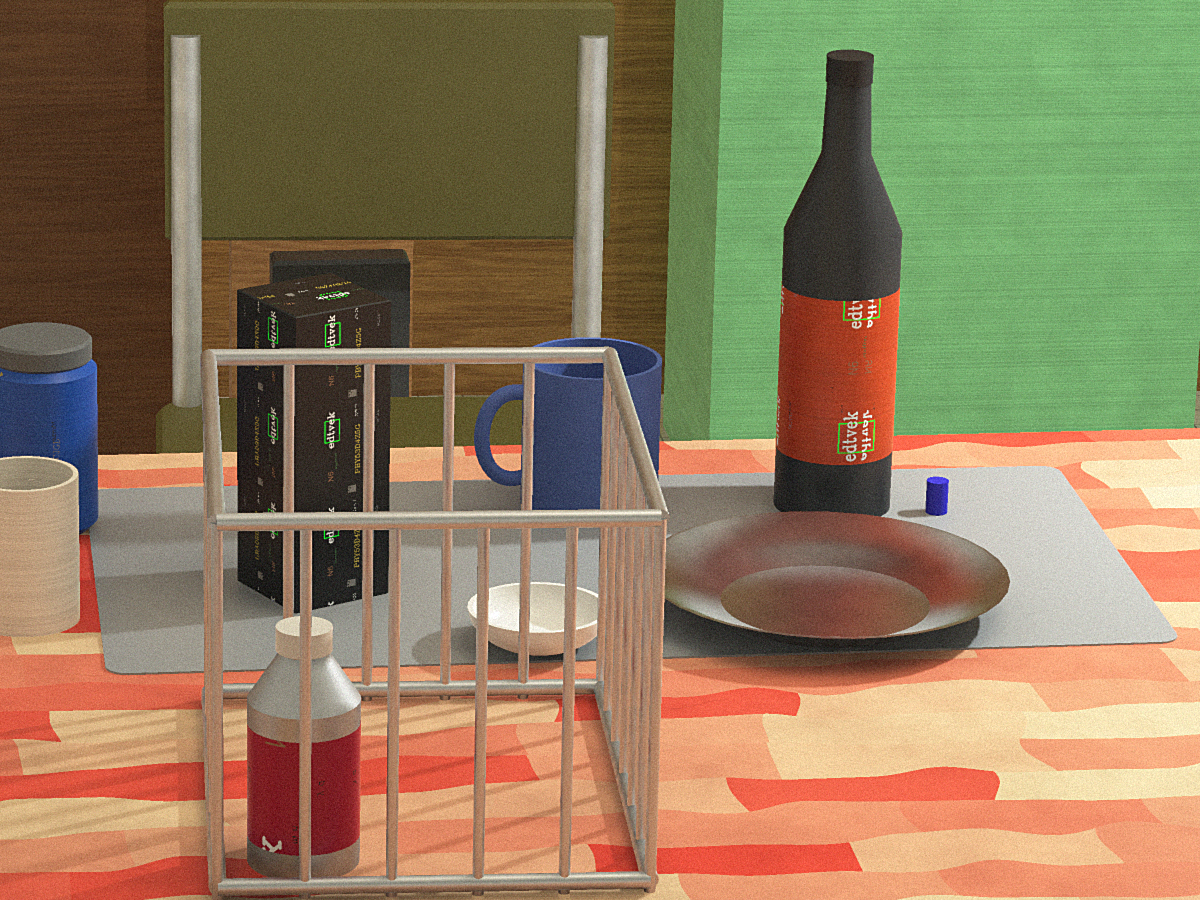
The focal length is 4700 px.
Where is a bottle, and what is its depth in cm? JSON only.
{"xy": [283, 760], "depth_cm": 246.5}
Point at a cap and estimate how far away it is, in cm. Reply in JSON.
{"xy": [937, 496], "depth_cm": 305.0}
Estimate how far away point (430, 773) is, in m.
2.630
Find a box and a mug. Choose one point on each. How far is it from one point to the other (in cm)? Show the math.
Box: at (316, 433), depth ~ 282.9 cm
Mug: at (38, 546), depth ~ 279.8 cm
Gap in the image plane ~ 17.7 cm
Depth gap = 282.9 - 279.8 = 3.1 cm
Total distance = sqrt(gap in the image plane**2 + depth gap**2) = sqrt(17.7**2 + 3.1**2) = 18.0 cm
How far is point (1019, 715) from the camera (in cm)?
273.3
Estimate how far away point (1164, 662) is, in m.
2.819
